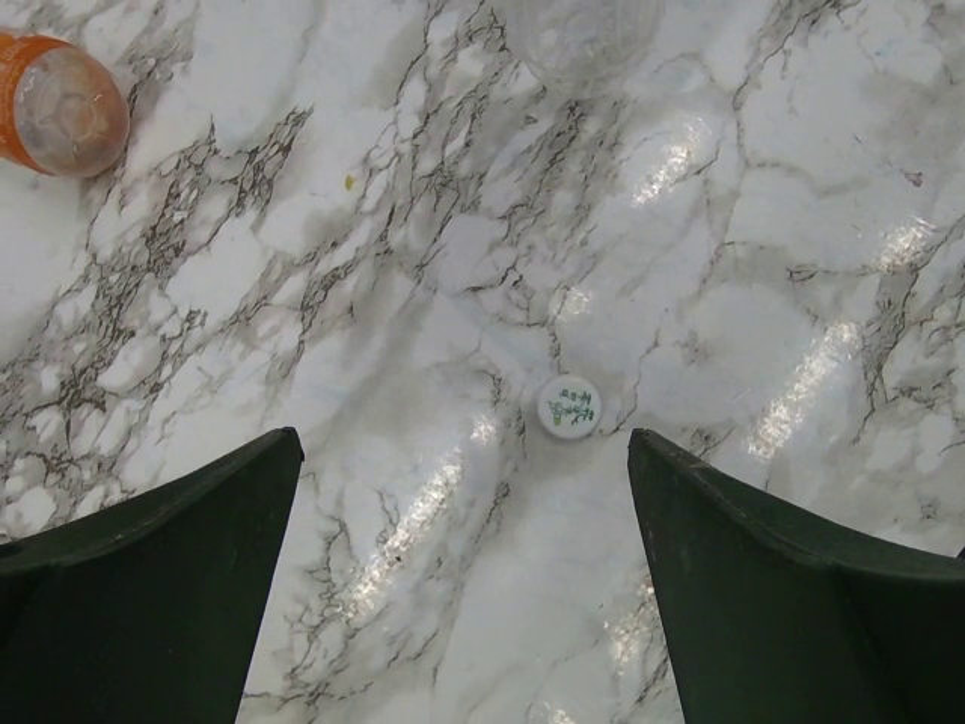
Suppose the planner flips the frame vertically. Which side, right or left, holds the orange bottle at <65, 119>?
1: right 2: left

2

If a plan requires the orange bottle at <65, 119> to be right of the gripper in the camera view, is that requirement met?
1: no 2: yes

1

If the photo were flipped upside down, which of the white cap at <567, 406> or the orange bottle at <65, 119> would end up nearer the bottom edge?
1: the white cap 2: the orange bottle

2

